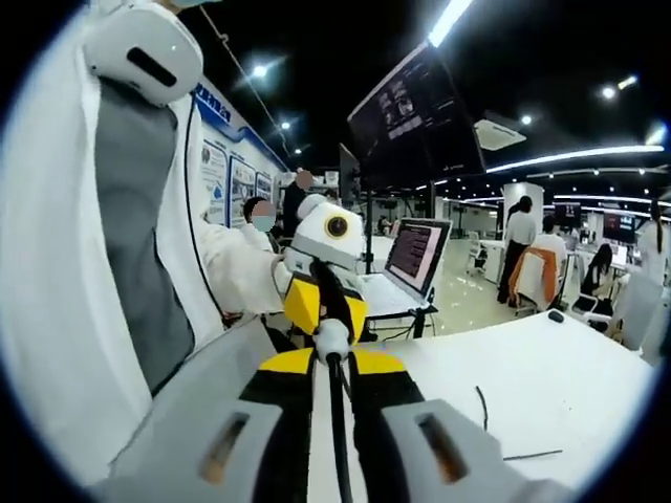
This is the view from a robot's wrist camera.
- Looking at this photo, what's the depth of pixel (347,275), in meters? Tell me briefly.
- Looks like 0.242m.
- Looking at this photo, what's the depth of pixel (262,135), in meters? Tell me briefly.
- Looks like 3.144m.
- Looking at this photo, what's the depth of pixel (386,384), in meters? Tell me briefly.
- Looks like 0.075m.
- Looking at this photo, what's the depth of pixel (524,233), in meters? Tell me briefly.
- Looks like 2.016m.
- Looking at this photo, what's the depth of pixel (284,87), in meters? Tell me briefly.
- Looks like 2.268m.
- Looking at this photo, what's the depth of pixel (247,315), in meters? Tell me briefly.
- Looks like 0.343m.
